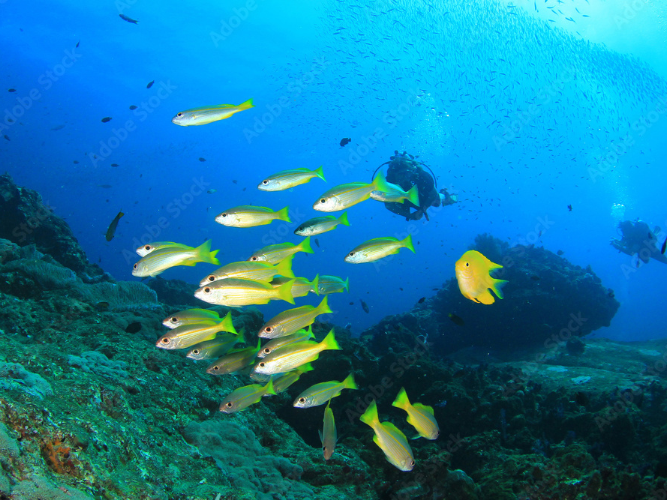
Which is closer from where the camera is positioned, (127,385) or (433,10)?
(127,385)

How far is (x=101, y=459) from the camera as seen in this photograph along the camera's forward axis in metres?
2.26

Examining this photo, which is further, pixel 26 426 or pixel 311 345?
pixel 311 345

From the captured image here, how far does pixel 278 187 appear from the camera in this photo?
14.2ft

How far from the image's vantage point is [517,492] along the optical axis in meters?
3.86

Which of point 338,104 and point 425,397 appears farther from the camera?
point 338,104

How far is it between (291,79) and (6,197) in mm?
46508

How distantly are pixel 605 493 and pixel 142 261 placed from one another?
566cm

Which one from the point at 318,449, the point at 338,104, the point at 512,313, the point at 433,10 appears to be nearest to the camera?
the point at 318,449

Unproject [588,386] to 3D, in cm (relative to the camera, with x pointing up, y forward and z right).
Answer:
(-381, 875, 712)

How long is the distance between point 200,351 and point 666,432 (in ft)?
28.8

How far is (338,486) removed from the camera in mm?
4134

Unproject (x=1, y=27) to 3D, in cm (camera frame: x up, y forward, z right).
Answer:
(2843, 3907, -4232)

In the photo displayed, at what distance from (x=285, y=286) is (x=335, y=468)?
282 cm

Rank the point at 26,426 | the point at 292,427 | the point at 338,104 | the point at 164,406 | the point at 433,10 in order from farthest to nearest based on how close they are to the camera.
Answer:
the point at 338,104
the point at 433,10
the point at 292,427
the point at 164,406
the point at 26,426

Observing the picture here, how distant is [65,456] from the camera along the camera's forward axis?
2048 millimetres

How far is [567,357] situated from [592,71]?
57511 millimetres

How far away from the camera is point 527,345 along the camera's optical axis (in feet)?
48.5

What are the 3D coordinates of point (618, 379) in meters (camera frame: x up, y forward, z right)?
(-3.72, 8.99, 8.17)

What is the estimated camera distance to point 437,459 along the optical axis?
13.8ft

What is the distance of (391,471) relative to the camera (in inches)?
178

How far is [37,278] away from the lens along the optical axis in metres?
6.08

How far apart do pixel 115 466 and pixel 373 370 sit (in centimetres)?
613
